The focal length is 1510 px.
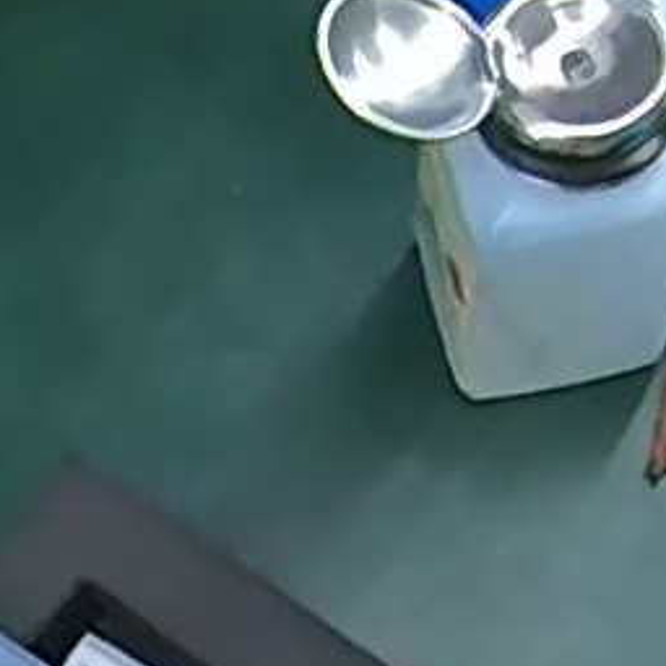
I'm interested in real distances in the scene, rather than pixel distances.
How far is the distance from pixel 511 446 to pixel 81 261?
11.6 cm

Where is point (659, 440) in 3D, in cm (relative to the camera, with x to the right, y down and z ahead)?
(7.7, 2.5, 35.0)

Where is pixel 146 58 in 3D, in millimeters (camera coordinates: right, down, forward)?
(-50, -74, 409)

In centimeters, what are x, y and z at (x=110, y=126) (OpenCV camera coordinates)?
(-5.8, -5.4, 39.9)

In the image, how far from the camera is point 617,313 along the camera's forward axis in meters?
0.327

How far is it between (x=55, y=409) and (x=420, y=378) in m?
0.085

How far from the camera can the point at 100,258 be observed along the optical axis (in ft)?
1.252

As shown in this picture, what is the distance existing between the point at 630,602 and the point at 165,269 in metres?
0.140

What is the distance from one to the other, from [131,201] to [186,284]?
28 millimetres

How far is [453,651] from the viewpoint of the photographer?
1.103ft

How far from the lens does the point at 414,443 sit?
0.353 m

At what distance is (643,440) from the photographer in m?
0.352

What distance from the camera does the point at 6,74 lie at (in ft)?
1.331

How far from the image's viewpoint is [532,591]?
342 millimetres

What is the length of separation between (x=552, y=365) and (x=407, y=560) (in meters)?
0.055

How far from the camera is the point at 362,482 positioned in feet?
1.145

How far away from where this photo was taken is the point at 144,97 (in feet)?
1.323

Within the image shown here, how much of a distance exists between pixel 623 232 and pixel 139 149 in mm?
149
